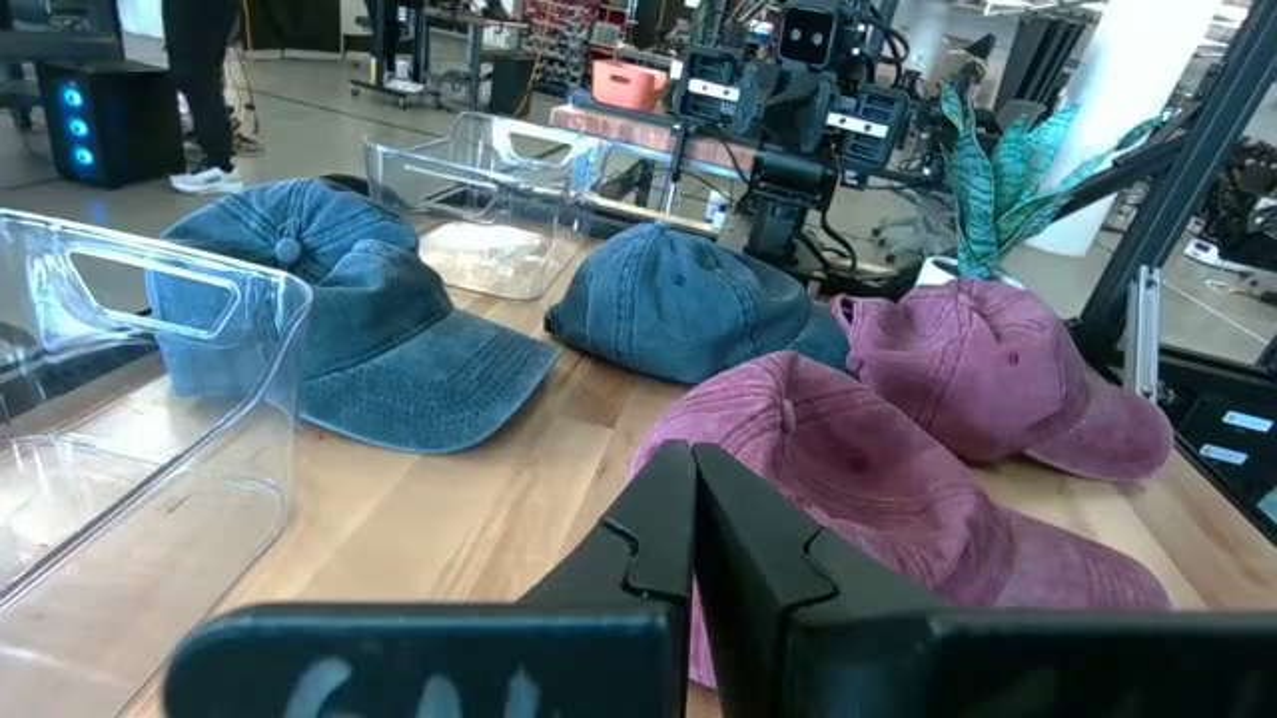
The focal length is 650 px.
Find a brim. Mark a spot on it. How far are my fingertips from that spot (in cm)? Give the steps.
Where the fingertips would meet: pixel (703, 478), depth ≈ 11.0 cm
Brim: pixel (431, 395), depth ≈ 37.4 cm
Ahead = object depth - fingertip depth = 37.4 - 11.0 = 26.4 cm
Right of the fingertips ≈ -13.3 cm
Down from the fingertips ≈ -0.1 cm
Distance = sqrt(ahead^2 + right^2 + down^2) = sqrt(26.4^2 + (-13.3)^2 + (-0.1)^2) = 29.6 cm
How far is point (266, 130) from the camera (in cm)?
303.0
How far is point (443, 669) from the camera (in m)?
0.035
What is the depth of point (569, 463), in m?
0.371
